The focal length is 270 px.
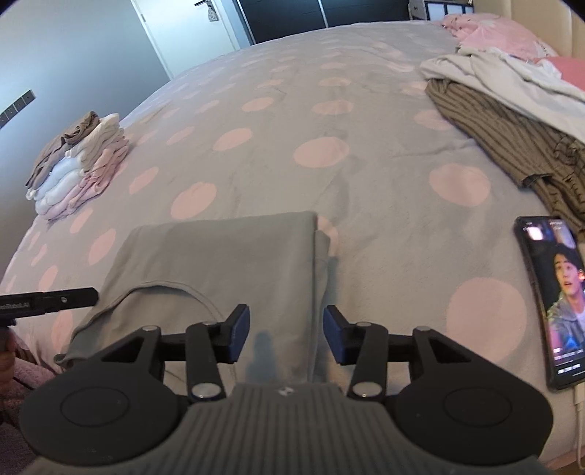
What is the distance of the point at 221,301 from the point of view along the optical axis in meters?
0.192

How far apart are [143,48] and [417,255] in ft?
9.383

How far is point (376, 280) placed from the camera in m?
0.209

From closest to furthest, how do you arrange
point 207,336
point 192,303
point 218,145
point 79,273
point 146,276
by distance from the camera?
point 207,336, point 192,303, point 146,276, point 79,273, point 218,145

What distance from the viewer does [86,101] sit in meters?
1.413

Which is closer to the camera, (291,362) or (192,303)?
(291,362)

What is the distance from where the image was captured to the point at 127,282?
9.67 inches

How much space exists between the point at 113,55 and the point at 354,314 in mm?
2611

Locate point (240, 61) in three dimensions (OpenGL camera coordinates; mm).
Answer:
(-217, 791, -974)

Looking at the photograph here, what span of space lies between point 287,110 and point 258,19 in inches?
86.12

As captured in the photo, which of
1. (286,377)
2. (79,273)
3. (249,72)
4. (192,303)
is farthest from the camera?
(249,72)

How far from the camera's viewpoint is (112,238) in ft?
1.182

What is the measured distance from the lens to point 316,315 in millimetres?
158

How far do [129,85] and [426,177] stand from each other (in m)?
2.518

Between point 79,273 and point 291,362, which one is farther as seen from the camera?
point 79,273

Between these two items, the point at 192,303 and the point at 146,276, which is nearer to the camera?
the point at 192,303

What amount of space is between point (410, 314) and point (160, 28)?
9.699 ft

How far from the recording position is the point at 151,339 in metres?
0.074

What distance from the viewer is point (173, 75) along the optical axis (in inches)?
87.36

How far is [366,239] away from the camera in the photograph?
237 millimetres

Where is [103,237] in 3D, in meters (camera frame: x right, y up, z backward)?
(-0.305, 0.012, -0.373)

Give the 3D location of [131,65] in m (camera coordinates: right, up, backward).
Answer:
(-1.408, 1.594, -1.730)

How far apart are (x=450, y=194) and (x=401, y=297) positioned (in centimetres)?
12.7
